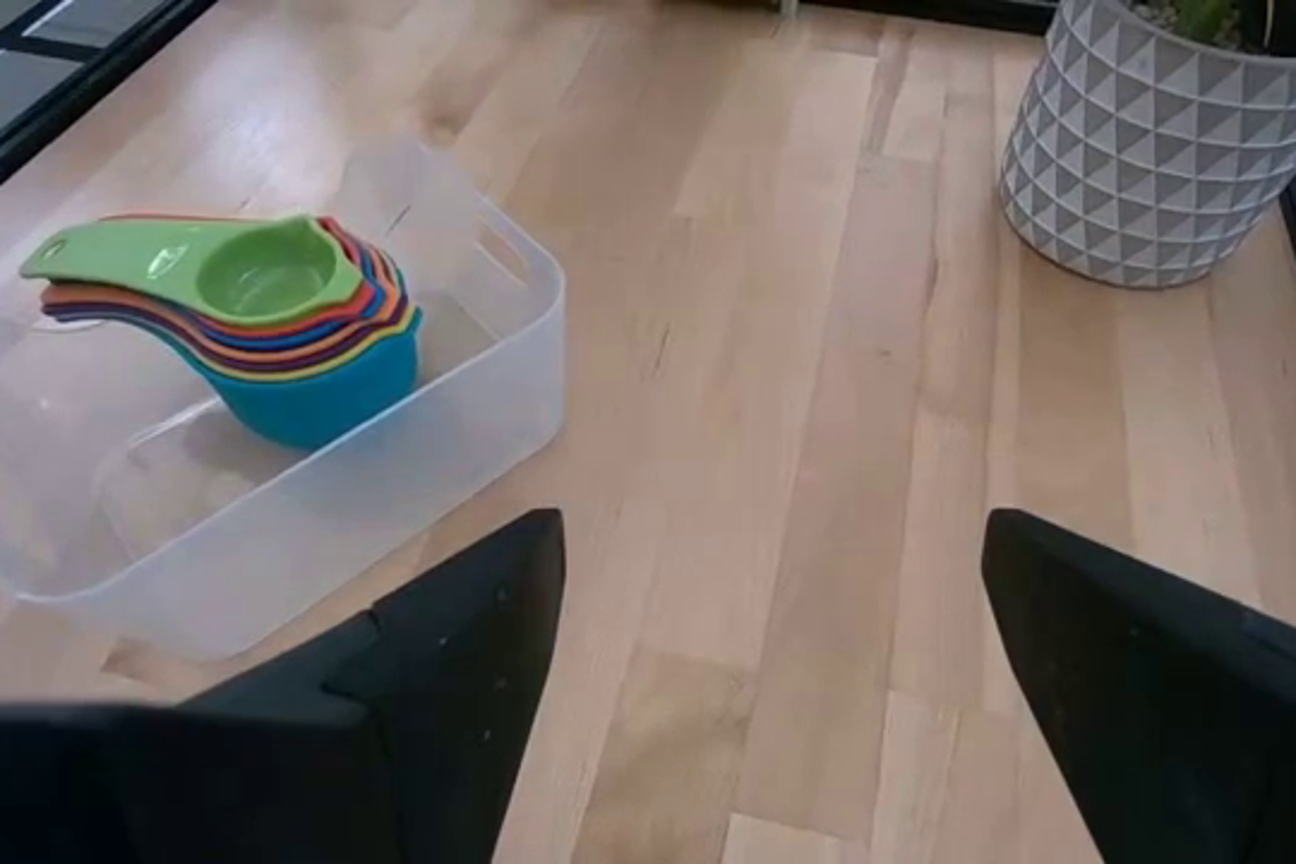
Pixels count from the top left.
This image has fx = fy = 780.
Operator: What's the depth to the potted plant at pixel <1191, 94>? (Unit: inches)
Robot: It's roughly 12.5 in from the lens.
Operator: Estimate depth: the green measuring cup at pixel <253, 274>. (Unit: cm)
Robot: Maybe 30.0 cm.
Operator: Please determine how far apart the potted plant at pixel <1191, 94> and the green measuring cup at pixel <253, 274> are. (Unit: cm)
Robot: Somewhere around 38.6 cm.
